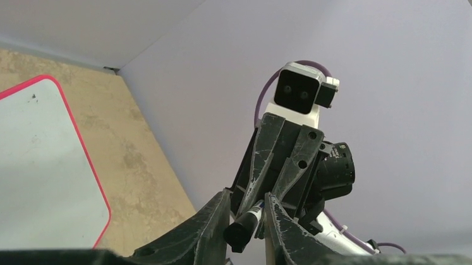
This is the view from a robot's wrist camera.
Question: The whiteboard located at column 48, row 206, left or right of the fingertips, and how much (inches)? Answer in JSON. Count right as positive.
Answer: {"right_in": -11.6}

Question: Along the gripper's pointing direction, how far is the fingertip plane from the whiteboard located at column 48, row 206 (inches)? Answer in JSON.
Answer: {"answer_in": 4.7}

